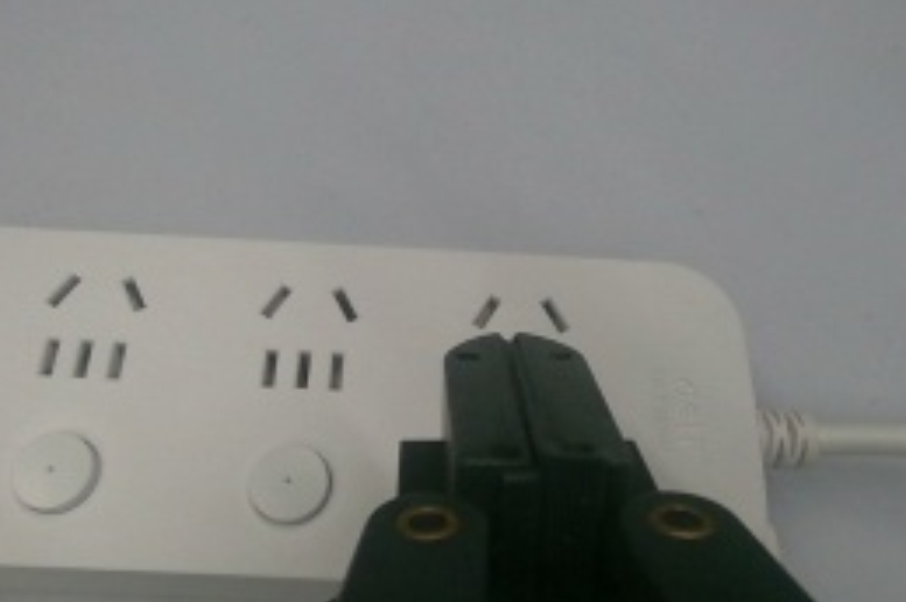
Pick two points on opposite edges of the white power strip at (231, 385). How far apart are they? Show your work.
True size: about 6.5 cm
Edge pixels: (222, 575), (238, 243)
Apparent size = sqrt((238 - 222)^2 + (575 - 243)^2) = 332 px
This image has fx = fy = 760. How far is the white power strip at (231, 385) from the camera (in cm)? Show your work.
Depth = focal length * true size / apparent size = 760 * 6.5 / 332 = 14.9 cm
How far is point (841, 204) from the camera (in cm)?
20.4
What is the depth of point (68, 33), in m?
0.22
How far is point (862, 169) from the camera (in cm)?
20.9
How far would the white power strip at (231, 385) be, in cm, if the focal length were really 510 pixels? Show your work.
Depth = focal length * true size / apparent size = 510 * 6.5 / 332 = 10.0 cm
